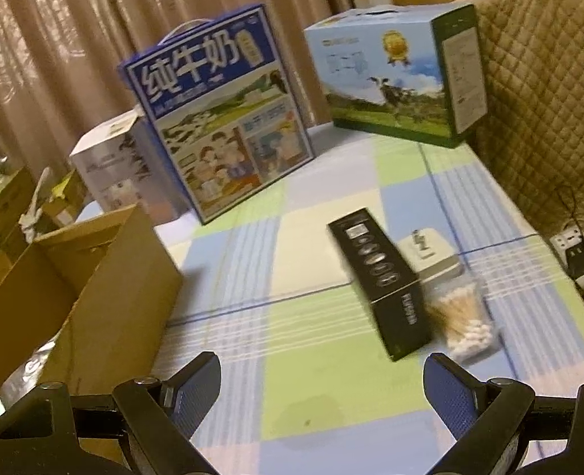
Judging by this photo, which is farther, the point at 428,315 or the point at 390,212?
the point at 390,212

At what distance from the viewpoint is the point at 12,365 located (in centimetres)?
46.6

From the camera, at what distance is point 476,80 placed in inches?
23.24

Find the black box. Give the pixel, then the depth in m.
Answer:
[380, 285], 0.333 m

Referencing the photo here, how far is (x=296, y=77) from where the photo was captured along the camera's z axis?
1527 mm

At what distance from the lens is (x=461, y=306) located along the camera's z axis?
1.184 feet

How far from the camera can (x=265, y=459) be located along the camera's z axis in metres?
0.324

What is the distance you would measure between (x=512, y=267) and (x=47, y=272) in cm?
62.2

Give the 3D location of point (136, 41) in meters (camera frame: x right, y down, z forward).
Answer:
(-0.612, -0.760, 1.458)

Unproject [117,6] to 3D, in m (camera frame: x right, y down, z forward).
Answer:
(-0.687, -0.895, 1.384)

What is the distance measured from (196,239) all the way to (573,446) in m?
0.626

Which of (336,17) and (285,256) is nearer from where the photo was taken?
(285,256)

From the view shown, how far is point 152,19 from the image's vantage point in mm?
1459

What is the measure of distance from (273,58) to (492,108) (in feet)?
1.374

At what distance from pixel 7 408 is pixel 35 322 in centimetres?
15.1

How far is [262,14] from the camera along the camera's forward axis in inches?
22.76

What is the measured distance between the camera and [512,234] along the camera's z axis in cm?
43.2

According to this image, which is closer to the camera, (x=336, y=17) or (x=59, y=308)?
(x=59, y=308)
